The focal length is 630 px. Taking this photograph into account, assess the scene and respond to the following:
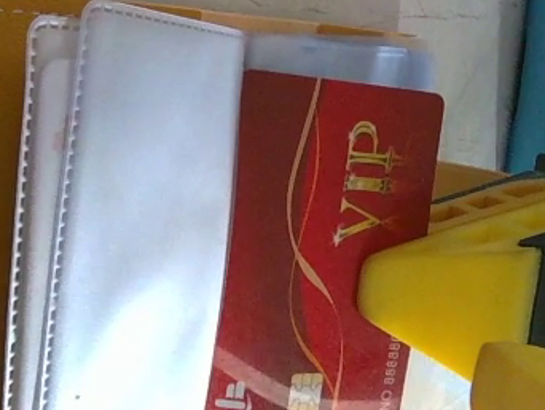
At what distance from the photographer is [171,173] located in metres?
0.11

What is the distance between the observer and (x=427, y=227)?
6.13 inches

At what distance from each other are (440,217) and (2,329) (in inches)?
4.60

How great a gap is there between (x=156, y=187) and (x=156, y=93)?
0.053ft

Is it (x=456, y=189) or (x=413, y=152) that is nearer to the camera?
(x=413, y=152)

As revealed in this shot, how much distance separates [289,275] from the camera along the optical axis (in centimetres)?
14.2

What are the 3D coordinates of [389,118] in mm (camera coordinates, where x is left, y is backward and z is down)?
(-26, -143, -20)

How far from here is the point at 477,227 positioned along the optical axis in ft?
0.51

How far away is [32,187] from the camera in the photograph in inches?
3.39

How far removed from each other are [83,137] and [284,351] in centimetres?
7.8

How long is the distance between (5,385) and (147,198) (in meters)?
0.04

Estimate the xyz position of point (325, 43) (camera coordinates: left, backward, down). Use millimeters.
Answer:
(-12, -140, -36)

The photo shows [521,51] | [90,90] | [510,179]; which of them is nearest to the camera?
[90,90]

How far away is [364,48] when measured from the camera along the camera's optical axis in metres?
0.15

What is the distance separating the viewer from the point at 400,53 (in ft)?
0.53

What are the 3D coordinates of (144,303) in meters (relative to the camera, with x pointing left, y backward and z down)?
(0.023, -0.110, 0.017)

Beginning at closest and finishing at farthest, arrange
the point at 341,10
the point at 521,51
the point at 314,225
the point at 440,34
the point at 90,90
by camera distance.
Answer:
the point at 90,90
the point at 314,225
the point at 341,10
the point at 440,34
the point at 521,51

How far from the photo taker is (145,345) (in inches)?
4.45

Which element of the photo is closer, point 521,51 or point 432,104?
point 432,104

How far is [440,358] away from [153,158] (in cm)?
8.2

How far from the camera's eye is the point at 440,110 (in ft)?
0.49

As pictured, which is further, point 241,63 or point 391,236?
point 391,236

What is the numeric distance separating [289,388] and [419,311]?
3.5cm
